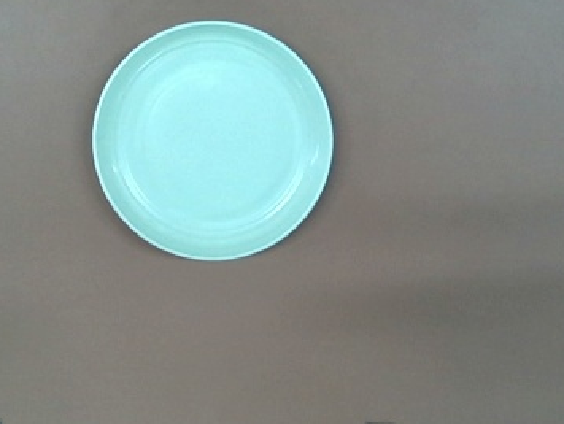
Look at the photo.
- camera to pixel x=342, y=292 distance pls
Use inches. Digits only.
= 22.2
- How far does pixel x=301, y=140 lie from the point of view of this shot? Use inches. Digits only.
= 20.8
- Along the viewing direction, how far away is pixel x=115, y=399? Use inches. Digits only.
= 22.3
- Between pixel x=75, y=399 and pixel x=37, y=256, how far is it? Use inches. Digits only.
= 5.6
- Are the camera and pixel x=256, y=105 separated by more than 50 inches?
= No
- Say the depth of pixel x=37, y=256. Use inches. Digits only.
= 21.1
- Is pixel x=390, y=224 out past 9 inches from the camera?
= Yes
